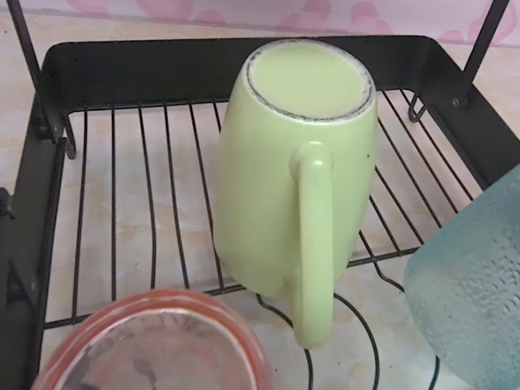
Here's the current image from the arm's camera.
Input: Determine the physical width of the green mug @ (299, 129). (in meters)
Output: 0.069 meters
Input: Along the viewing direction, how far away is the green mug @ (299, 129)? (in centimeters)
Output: 17.4 centimeters
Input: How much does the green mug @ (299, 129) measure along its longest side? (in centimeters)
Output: 11.9 centimeters
